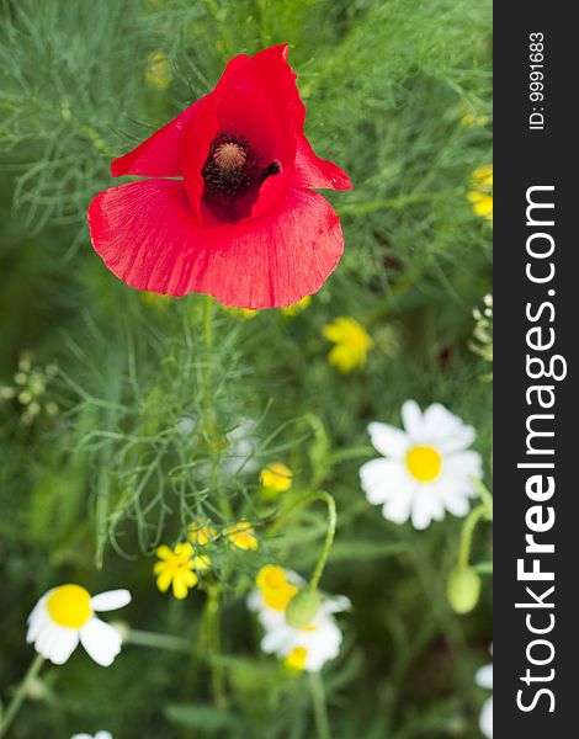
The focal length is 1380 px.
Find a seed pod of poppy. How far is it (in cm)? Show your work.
Location: (463, 589)
Edges: (461, 612), (467, 567)
Size in the image = sqrt((467 - 461)^2 + (612 - 567)^2) = 45 px
Actual size ≈ 1.4 cm
Distance = focal length * actual size / size in the image = 1380 * 1.4 / 45 = 42.9 cm
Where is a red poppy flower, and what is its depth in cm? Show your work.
Location: (227, 196)
Edges: (138, 287), (303, 107)
Size in the image = sqrt((303 - 138)^2 + (287 - 107)^2) = 244 px
Actual size ≈ 6.1 cm
Distance = focal length * actual size / size in the image = 1380 * 6.1 / 244 = 34.5 cm
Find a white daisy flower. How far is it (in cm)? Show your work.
Location: (421, 466)
Edges: (389, 520), (452, 414)
Size in the image = sqrt((452 - 389)^2 + (520 - 414)^2) = 123 px
Actual size ≈ 3.8 cm
Distance = focal length * actual size / size in the image = 1380 * 3.8 / 123 = 42.6 cm
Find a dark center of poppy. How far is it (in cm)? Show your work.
Location: (234, 176)
Edges: (227, 221), (240, 136)
Size in the image = sqrt((240 - 227)^2 + (221 - 136)^2) = 86 px
Actual size ≈ 2.3 cm
Distance = focal length * actual size / size in the image = 1380 * 2.3 / 86 = 36.9 cm
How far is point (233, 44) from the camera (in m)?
0.39
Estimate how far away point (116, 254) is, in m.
0.34
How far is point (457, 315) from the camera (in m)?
0.56
